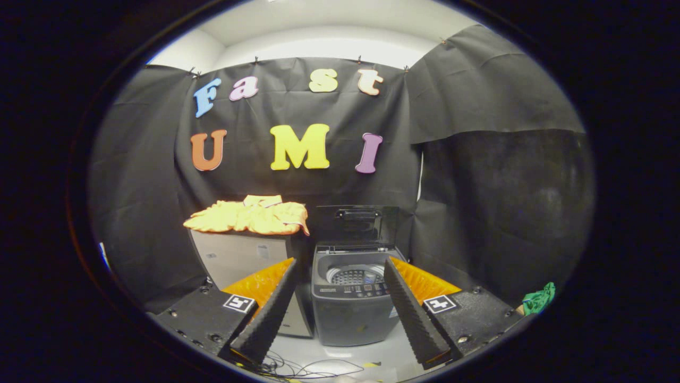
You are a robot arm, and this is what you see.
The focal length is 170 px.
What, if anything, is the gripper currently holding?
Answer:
Nothing; it is empty.
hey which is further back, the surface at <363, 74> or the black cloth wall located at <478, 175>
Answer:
The surface at <363, 74> sits farther back.
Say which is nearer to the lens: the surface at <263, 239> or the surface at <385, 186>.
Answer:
It looks like the surface at <263, 239> is nearer.
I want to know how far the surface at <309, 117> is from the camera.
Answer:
The surface at <309, 117> sits about 92.4 centimetres away.
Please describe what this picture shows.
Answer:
A fisheye view past two orange and black gripper fingers shows a top-loading washing machine beside a light grey cabinet with orange fabric on top, in front of black cloth bearing colourful letters that spell "Fast UMI".
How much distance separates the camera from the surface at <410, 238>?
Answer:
Close to 104.8 centimetres.
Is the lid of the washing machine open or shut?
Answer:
The lid of the washing machine is open.
